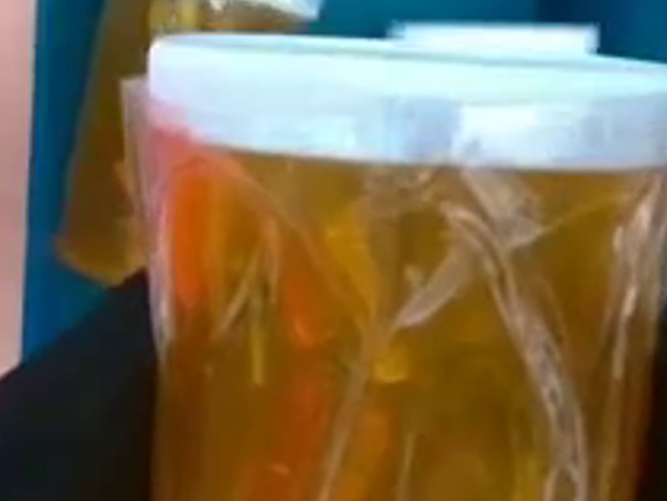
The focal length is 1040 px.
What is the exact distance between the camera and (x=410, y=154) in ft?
0.24

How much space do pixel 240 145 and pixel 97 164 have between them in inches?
5.69

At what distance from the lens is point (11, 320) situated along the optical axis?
0.23 m

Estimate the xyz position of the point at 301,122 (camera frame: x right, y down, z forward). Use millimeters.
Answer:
(-2, -9, 74)

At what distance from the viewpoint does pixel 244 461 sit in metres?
0.08

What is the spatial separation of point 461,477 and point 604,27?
0.17m

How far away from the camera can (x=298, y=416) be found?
0.260 ft

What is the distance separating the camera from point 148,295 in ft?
0.32

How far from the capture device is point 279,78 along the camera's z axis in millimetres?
74

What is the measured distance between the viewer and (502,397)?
0.08 m

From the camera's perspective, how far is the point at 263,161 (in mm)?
75

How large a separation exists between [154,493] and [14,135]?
157 mm

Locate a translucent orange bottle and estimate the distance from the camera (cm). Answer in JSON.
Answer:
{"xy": [410, 397], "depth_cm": 7.8}

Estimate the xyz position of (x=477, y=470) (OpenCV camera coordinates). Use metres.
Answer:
(0.011, 0.016, 0.081)

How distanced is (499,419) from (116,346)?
31 mm
